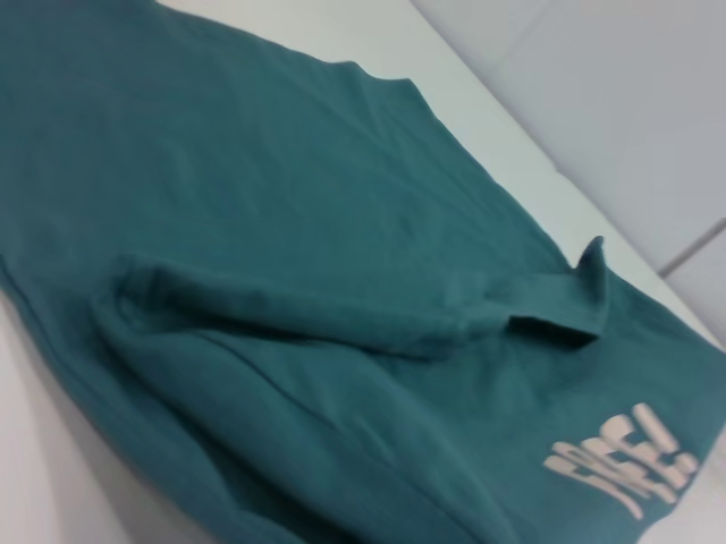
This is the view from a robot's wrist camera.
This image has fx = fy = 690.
<question>quick q: pixel x=31, y=461 farther from cam than the shirt at x=285, y=227? (yes/no)</question>
<answer>no</answer>
<question>Which is nearest the camera out of pixel x=382, y=118 and pixel x=174, y=175?</question>
<answer>Pixel x=174, y=175, it seems.</answer>
<question>Distance of pixel x=267, y=210 from the lens? Answer in inches.</question>
<answer>Roughly 15 inches from the viewpoint.</answer>
<question>Is pixel x=609, y=95 or is pixel x=413, y=287 the farther one from the camera?</question>
<answer>It would be pixel x=609, y=95.</answer>
<question>Say the depth of pixel x=230, y=184. Answer in inches.</question>
<answer>Estimated at 14 inches.</answer>
<question>How far apart, point to point, are pixel x=267, y=210 and pixel x=174, y=175? Answer in inches.</question>
<answer>My estimate is 2 inches.</answer>
